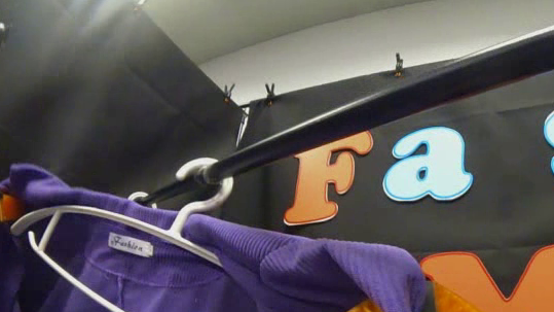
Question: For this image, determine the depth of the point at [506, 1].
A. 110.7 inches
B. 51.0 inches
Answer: B

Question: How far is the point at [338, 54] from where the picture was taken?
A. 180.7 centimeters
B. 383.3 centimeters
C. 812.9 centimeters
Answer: A

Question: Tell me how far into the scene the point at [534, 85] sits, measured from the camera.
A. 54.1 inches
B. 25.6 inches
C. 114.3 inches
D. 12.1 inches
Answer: B

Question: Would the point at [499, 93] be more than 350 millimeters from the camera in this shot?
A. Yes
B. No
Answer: A

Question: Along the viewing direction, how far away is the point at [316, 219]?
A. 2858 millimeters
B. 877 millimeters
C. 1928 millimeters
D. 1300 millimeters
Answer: B

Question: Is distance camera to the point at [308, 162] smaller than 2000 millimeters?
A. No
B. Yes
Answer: B

